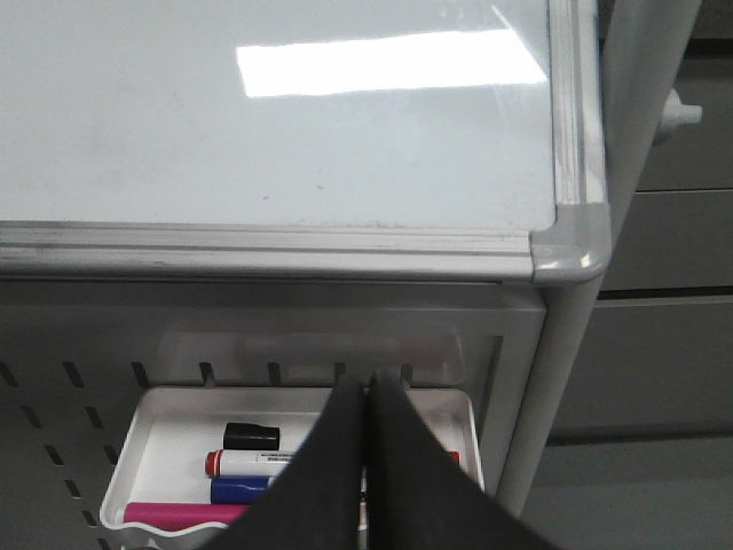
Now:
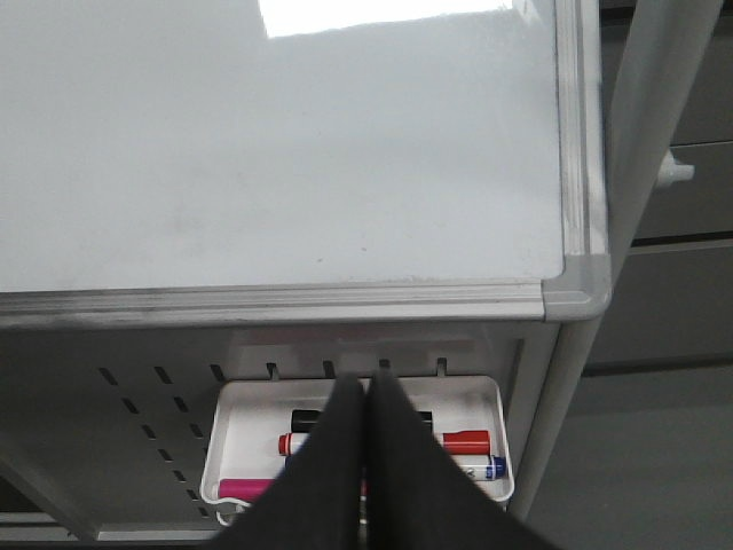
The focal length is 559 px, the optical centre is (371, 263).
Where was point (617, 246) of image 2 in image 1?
[617, 201]
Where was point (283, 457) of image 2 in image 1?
[209, 480]
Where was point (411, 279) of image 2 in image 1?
[375, 224]
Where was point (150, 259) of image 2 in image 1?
[55, 186]
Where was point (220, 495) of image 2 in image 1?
[126, 519]
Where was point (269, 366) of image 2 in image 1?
[203, 367]
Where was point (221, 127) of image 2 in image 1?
[160, 42]
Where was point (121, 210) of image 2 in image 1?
[27, 127]
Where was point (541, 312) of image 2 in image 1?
[528, 268]
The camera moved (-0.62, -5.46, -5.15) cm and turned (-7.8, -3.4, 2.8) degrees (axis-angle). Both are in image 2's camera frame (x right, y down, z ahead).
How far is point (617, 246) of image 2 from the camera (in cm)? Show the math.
In image 1: (617, 201)
Lens distortion: small
Corrected for the turn = (617, 201) rotated by (7.8, 3.4, -2.8) degrees = (660, 106)
Parallax in y = 106 - 246 = -140 px
Pixels from centre = 106 - 263 = -157 px
Depth = (focal length * move down - pixels from centre * move ahead) / parallax = (559 * (-5.46) - (-157) * (-5.15)) / (-140) = (-3052.14 - 808.55) / (-140) = -3860.69 / (-140) = 27.6 cm
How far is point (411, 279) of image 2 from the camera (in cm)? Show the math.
In image 1: (375, 224)
Lens distortion: small
Corrected for the turn = (375, 224) rotated by (7.8, 3.4, -2.8) degrees = (405, 145)
Parallax in y = 145 - 279 = -134 px
Pixels from centre = 145 - 263 = -118 px
Depth = (focal length * move down - pixels from centre * move ahead) / parallax = (559 * (-5.46) - (-118) * (-5.15)) / (-134) = (-3052.14 - 607.7) / (-134) = -3659.84 / (-134) = 27.3 cm
